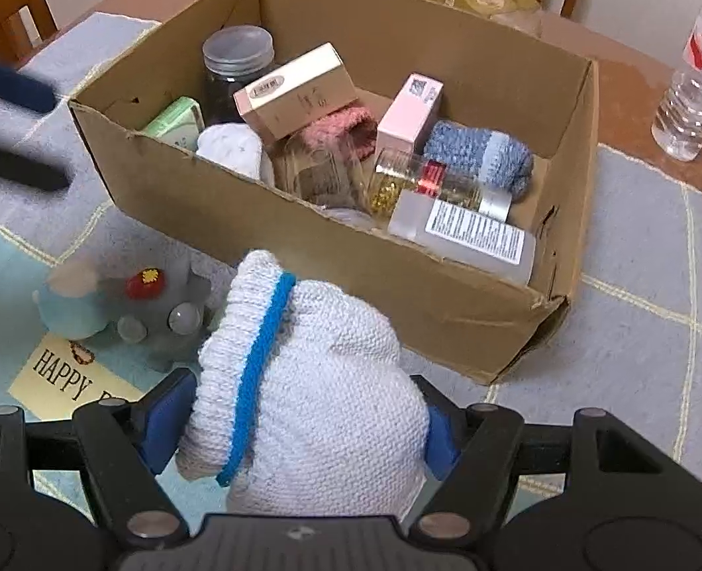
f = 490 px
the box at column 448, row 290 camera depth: 0.208 m
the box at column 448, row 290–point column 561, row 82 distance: 0.206 m
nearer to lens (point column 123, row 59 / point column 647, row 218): Point column 123, row 59
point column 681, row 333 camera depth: 0.293 m
